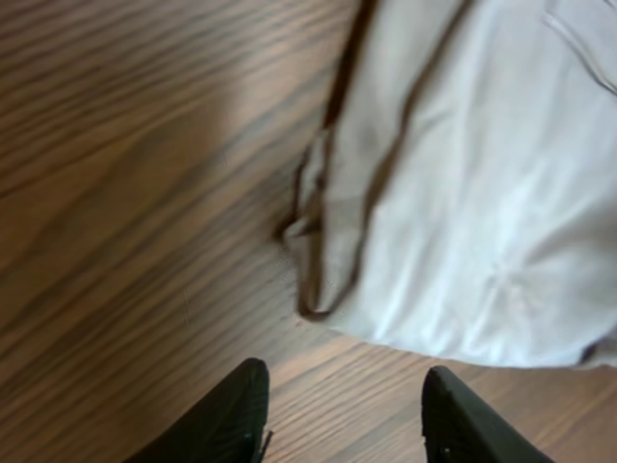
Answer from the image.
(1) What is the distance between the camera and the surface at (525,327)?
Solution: Approx. 0.189m
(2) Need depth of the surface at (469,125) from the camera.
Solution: Approx. 0.170m
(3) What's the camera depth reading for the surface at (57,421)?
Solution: Approx. 0.188m
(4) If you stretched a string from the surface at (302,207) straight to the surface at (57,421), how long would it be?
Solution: Approx. 0.139m
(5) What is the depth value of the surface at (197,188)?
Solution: Approx. 0.170m
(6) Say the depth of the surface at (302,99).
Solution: Approx. 0.168m
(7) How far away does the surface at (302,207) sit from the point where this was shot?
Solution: Approx. 0.182m
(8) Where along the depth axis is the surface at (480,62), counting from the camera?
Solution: Approx. 0.167m
